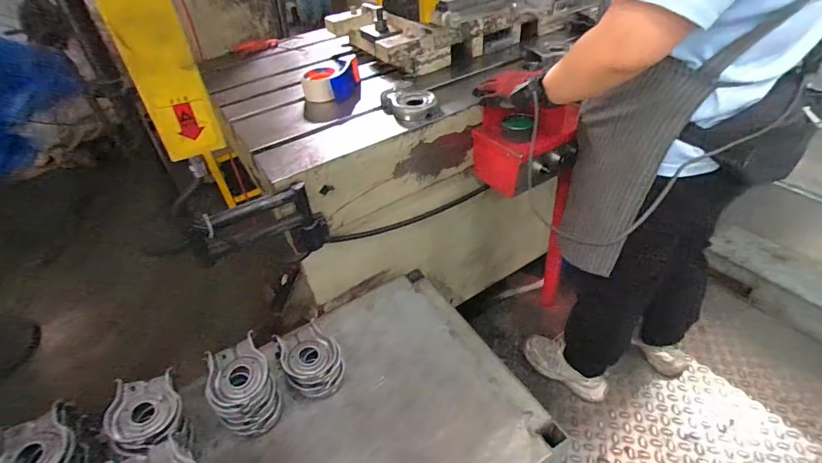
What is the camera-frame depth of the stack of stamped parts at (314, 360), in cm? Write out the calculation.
Opposite edges: (299, 327), (328, 397)
True size parallel to the image plane ≈ 15.2 cm
Apparent size = √((328 − 299)² + (397 − 327)²) = 76 px
Focal length ≈ 410 px
Depth = focal length × true size ÷ apparent size = 410 × 15.2 ÷ 76 = 82.0 cm
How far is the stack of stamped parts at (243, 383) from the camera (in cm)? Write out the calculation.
Opposite edges: (220, 351), (264, 433)
True size parallel to the image plane ≈ 17.7 cm
Apparent size = √((264 − 220)² + (433 − 351)²) = 93 px
Depth = focal length × true size ÷ apparent size = 410 × 17.7 ÷ 93 = 78.0 cm
